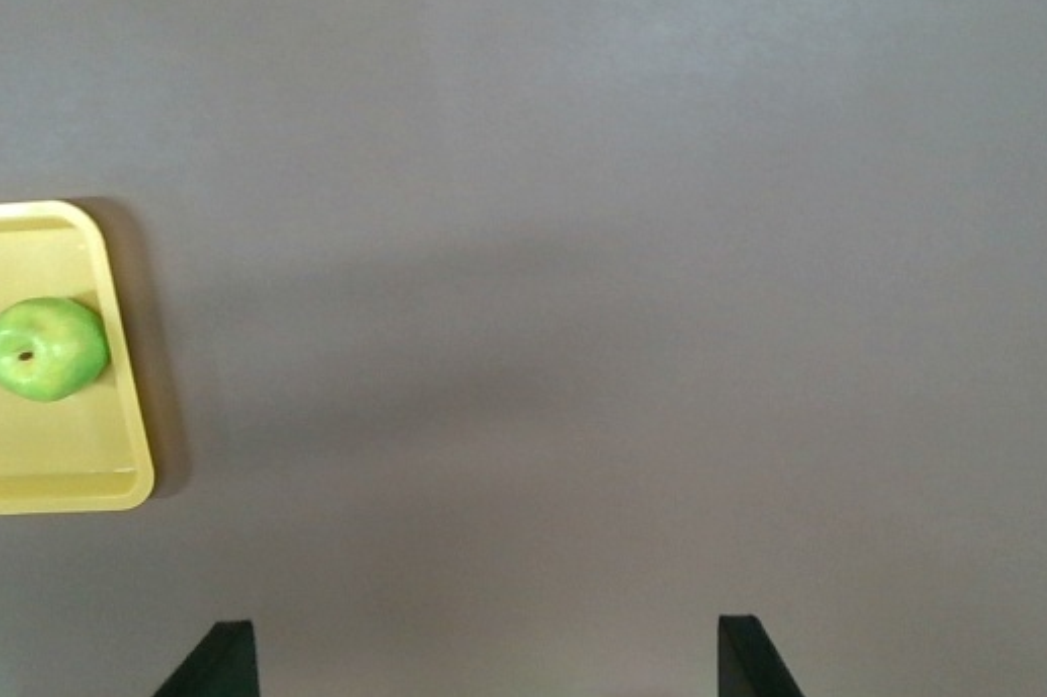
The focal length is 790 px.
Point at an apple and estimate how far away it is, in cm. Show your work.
Position in the image: (47, 349)
Edge pixels: (32, 297), (58, 400)
Size in the image = √((58 - 32)² + (400 - 297)²) = 106 px
Actual size ≈ 8.1 cm
Depth = focal length × actual size / size in the image = 790 × 8.1 / 106 = 60.4 cm
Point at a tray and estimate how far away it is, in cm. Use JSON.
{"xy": [9, 465], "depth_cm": 69.8}
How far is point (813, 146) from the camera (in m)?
0.572
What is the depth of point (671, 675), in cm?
71.1
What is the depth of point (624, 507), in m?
0.666
